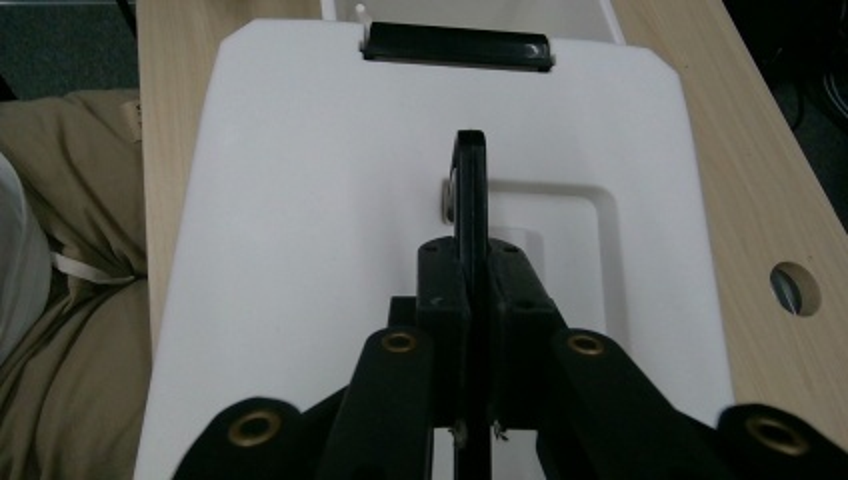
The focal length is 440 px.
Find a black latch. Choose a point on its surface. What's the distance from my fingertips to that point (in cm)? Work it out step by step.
Where the fingertips would meet: at (457, 273), depth ≈ 11.2 cm
Black latch: at (457, 45), depth ≈ 15.9 cm
Forward = object depth - fingertip depth = 15.9 - 11.2 = 4.7 cm
Right of the fingertips ≈ 0.4 cm
Down from the fingertips ≈ -8.1 cm
Straight-line distance = √(forward² + right² + down²) = √(4.7² + 0.4² + (-8.1)²) = 9.4 cm
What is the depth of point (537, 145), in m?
0.154
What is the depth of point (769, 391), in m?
0.350
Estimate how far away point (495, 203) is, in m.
0.149
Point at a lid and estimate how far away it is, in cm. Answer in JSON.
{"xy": [303, 201], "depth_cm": 13.3}
